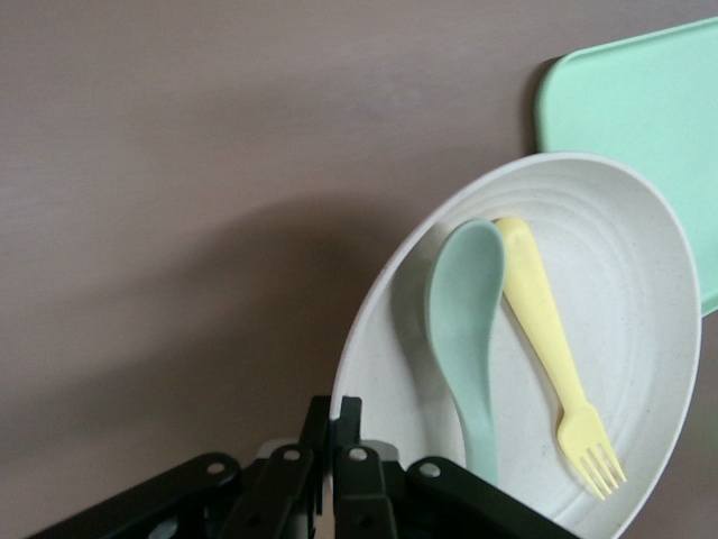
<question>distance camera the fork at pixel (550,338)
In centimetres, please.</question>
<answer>About 18.6 cm</answer>
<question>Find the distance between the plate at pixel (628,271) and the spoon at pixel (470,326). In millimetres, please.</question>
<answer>About 89 mm</answer>
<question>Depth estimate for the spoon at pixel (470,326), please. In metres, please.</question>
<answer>About 0.165 m</answer>
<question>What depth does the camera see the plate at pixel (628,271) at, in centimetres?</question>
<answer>About 19.7 cm</answer>
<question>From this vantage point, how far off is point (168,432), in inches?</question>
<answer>About 9.9 in</answer>
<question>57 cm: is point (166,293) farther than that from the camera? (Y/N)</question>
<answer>N</answer>
